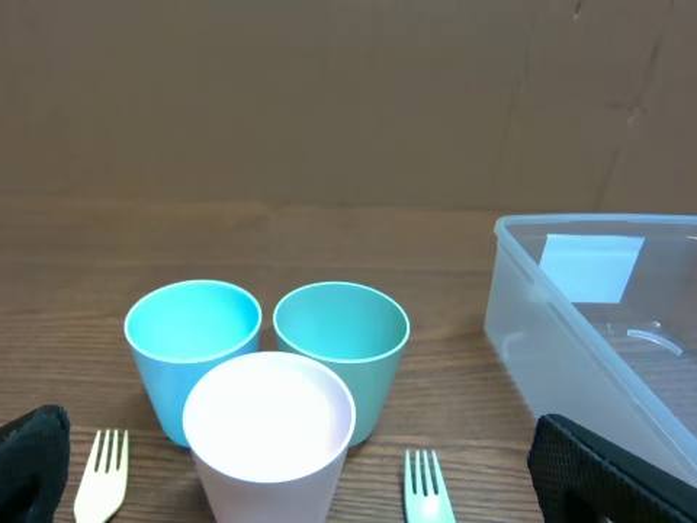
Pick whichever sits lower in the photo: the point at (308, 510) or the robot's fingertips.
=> the point at (308, 510)
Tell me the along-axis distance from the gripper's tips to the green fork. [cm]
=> 11.2 centimetres
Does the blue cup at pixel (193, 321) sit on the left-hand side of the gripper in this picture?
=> yes
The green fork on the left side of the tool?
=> no
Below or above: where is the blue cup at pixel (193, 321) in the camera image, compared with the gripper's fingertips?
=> above
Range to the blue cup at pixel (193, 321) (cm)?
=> 30.3 centimetres
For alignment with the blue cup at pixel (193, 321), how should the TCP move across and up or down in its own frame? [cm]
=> left by 7.0 centimetres, then down by 9.5 centimetres
